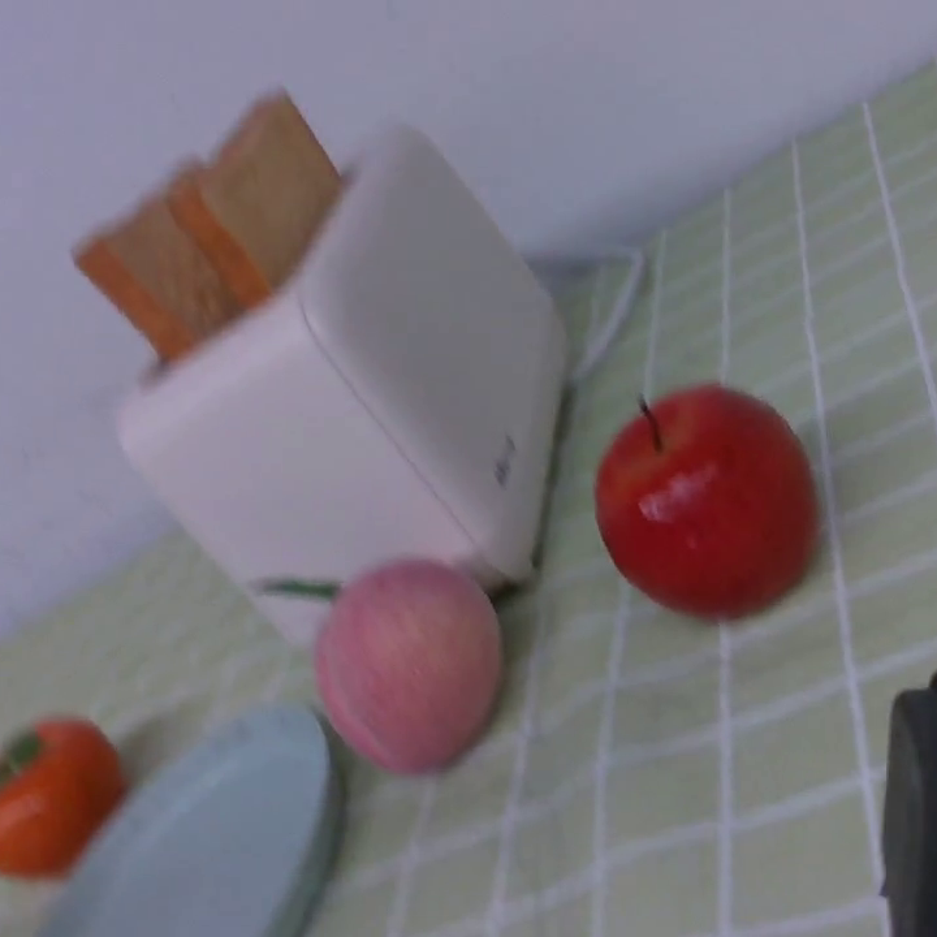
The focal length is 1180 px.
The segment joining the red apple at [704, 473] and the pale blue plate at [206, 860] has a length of 0.31 m.
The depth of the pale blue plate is 0.54 m.
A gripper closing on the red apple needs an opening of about 0.08 m.
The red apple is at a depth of 0.40 m.
